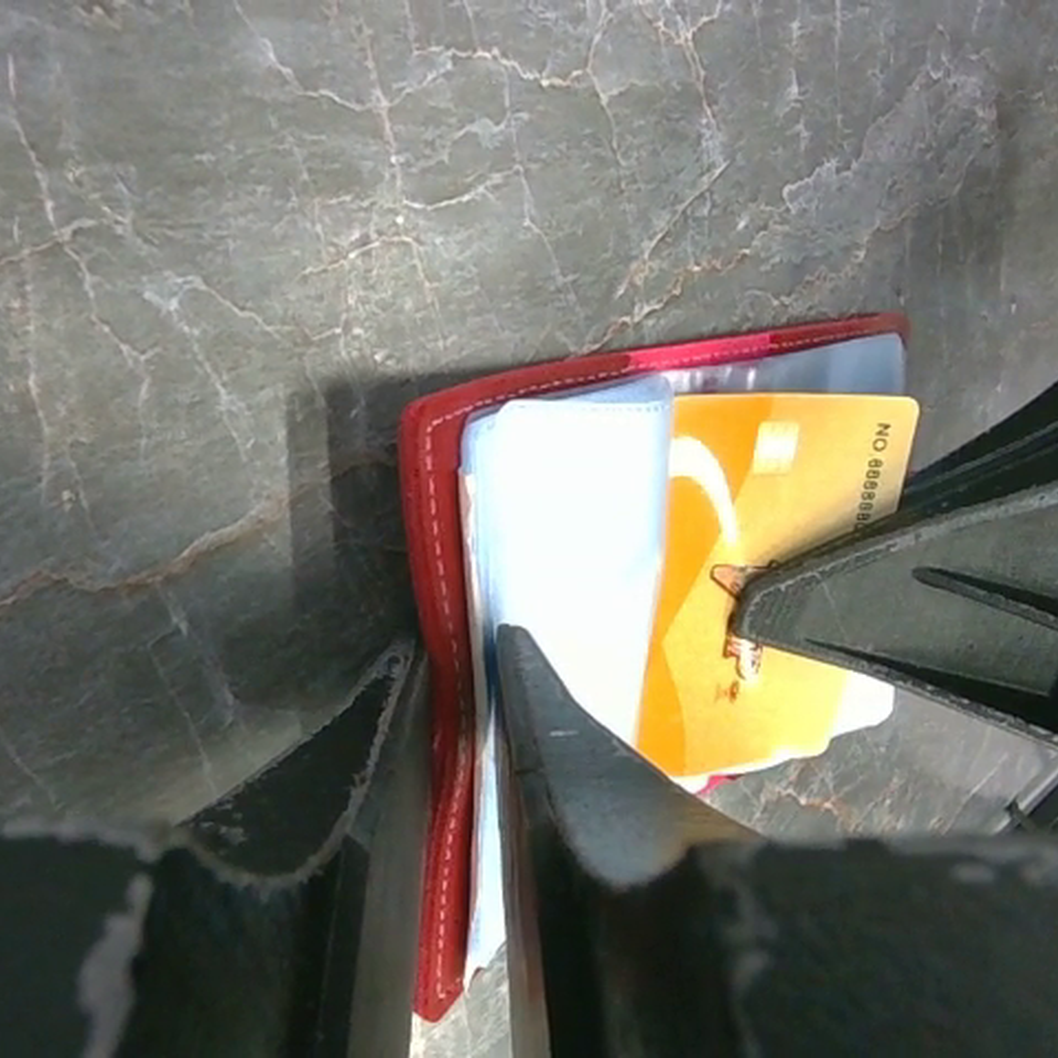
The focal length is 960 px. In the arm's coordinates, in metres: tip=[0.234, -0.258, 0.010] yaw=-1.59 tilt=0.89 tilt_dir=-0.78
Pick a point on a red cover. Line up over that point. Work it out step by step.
Red cover: at (437, 413)
Spot straight below the gripper: (429, 638)
Error right in the image ≈ -0.003 m
Error up in the image ≈ 0.037 m
Image right, in the arm's axes = (cos(yaw), sin(yaw)) = (cos(-1.59), sin(-1.59)) = (-0.019, -1.000)
Image up, in the arm's axes = (-sin(yaw), cos(yaw)) = (1.000, -0.019)
Move = error right × image right + error up × image up = -0.003 × (-0.019, -1.000) + 0.037 × (1.000, -0.019) = (0.037, 0.002) m
Goal = tip + move = (0.234, -0.258) + (0.037, 0.002) = (0.271, -0.256) m
Length of the move = √(0.037² + 0.002²) = 0.037 m
Lined up to begin with (within 0.02 m)? 0.037 ≥ 0.02, so no
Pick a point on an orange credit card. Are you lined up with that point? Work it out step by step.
Orange credit card: at (787, 461)
Spot straight below the gripper: (429, 638)
Error right in the image ≈ 0.076 m
Error up in the image ≈ 0.020 m
Image right, in the arm's axes = (cos(yaw), sin(yaw)) = (cos(-1.59), sin(-1.59)) = (-0.019, -1.000)
Image up, in the arm's axes = (-sin(yaw), cos(yaw)) = (1.000, -0.019)
Move = error right × image right + error up × image up = 0.076 × (-0.019, -1.000) + 0.020 × (1.000, -0.019) = (0.019, -0.076) m
Goal = tip + move = (0.234, -0.258) + (0.019, -0.076) = (0.253, -0.334) m
Length of the move = √(0.019² + (-0.076)²) = 0.078 m
Lined up (within 0.02 m)? 0.078 ≥ 0.02, so no
